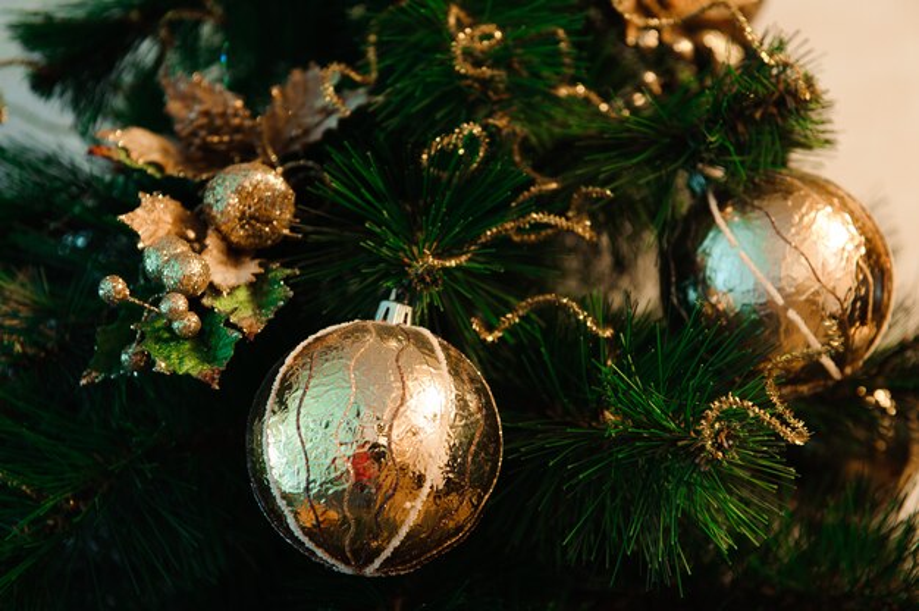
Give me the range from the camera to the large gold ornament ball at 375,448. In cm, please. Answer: 39 centimetres
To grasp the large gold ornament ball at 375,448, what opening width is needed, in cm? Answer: 8 centimetres
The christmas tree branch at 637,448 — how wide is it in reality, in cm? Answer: 8 centimetres
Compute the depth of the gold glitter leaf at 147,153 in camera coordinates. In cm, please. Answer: 47 centimetres
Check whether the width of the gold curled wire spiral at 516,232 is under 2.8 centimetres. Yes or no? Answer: Yes
